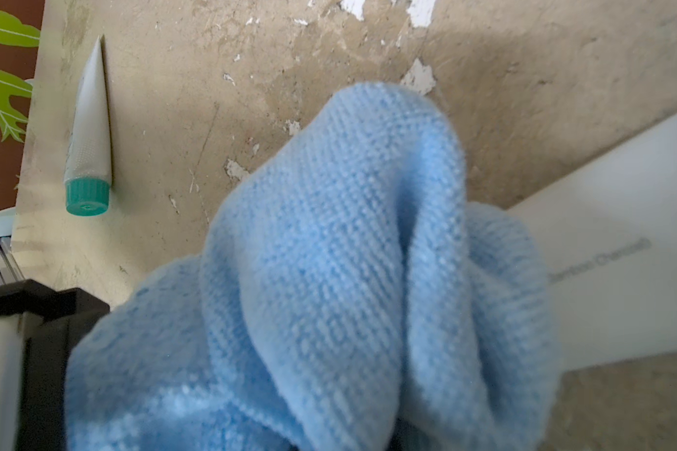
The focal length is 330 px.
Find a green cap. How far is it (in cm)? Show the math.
Location: (86, 190)
Edges: (87, 178), (87, 216)
Apparent span = 216 − 178 = 38 px
Physical span ≈ 2.9 cm
Depth = focal length × physical span / apparent span = 330 × 2.9 / 38 = 25.2 cm
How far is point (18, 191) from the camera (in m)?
0.480
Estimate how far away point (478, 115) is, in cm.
11.3
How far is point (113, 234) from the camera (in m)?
0.278
